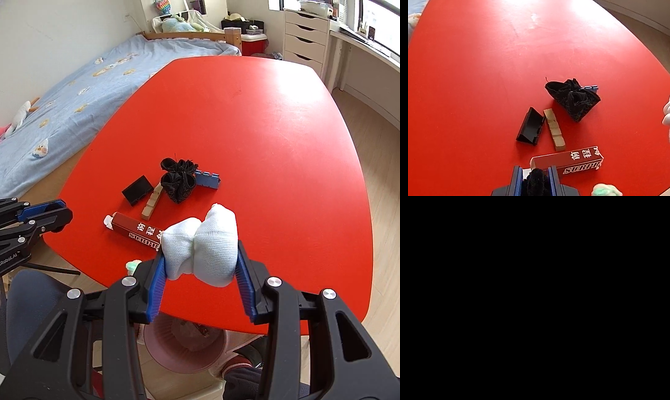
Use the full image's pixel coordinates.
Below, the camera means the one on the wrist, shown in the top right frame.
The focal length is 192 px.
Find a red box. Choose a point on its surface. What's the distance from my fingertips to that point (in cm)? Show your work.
Where the fingertips would meet: pixel (534, 175), depth ≈ 13.1 cm
Red box: pixel (569, 162), depth ≈ 19.9 cm
Forward = object depth − fingertip depth = 19.9 − 13.1 = 6.8 cm
Right of the fingertips ≈ 3.6 cm
Down from the fingertips ≈ 0.4 cm
Straight-line distance = √(forward² + right² + down²) = √(6.8² + 3.6² + 0.4²) = 7.7 cm
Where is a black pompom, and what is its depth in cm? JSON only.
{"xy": [536, 193], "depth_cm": 10.0}
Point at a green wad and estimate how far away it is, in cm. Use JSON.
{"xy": [605, 195], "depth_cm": 17.8}
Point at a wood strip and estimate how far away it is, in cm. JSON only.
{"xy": [554, 129], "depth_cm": 23.1}
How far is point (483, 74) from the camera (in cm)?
27.7
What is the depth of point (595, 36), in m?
0.374
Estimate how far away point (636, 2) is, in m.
1.454
